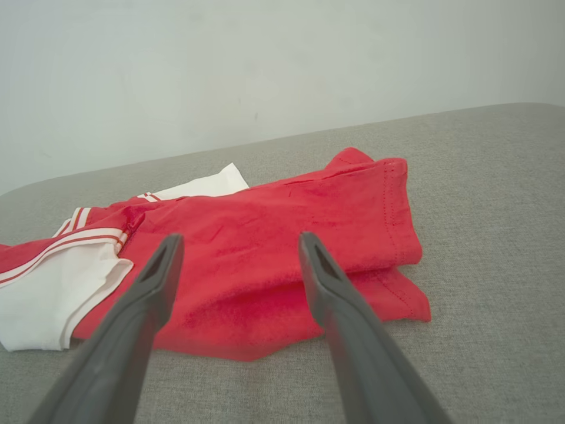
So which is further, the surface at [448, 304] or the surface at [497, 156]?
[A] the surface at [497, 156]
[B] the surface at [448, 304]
A

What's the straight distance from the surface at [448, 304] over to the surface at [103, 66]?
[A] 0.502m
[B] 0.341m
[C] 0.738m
C

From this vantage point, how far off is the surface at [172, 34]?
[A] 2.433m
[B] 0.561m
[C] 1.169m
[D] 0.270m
B

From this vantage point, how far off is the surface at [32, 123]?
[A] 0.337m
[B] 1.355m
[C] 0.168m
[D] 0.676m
D

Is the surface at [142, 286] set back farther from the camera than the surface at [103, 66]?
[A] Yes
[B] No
B

